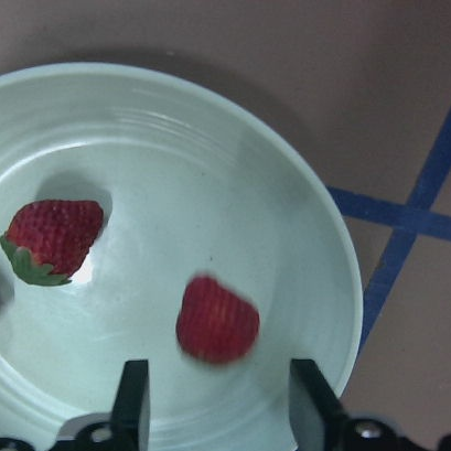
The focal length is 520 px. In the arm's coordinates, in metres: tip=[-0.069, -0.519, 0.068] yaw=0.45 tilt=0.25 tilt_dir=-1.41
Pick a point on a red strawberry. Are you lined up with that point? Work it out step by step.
Red strawberry: pixel (217, 322)
Going straight down, the gripper lands at: (225, 293)
Offset right in the picture ≈ -0.003 m
Offset up in the picture ≈ -0.010 m
Picture right, in the arm's axes = (cos(yaw), sin(yaw)) = (cos(0.45), sin(0.45)) = (0.900, 0.435)
Picture up, in the arm's axes = (-sin(yaw), cos(yaw)) = (-0.435, 0.900)
Move = offset right · picture right + offset up · picture up = -0.003 · (0.900, 0.435) + (-0.010) · (-0.435, 0.900) = (0.002, -0.010) m
Target = tip + move = (-0.069, -0.519) + (0.002, -0.010) = (-0.067, -0.529) m
Distance to move = √(0.002² + (-0.010)²) = 0.010 m
Lined up (within 0.02 m)? 0.010 < 0.02, so yes
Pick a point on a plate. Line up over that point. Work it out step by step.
Plate: pixel (201, 190)
Going straight down, the gripper lands at: (225, 293)
Offset right in the picture ≈ -0.009 m
Offset up in the picture ≈ 0.043 m
Picture right, in the arm's axes = (cos(yaw), sin(yaw)) = (cos(0.45), sin(0.45)) = (0.900, 0.435)
Picture up, in the arm's axes = (-sin(yaw), cos(yaw)) = (-0.435, 0.900)
Move = offset right · picture right + offset up · picture up = -0.009 · (0.900, 0.435) + 0.043 · (-0.435, 0.900) = (-0.027, 0.035) m
Target = tip + move = (-0.069, -0.519) + (-0.027, 0.035) = (-0.096, -0.484) m
Distance to move = √((-0.027)² + 0.035²) = 0.044 m
Lined up to begin with (within 0.02 m)? 0.044 ≥ 0.02, so no
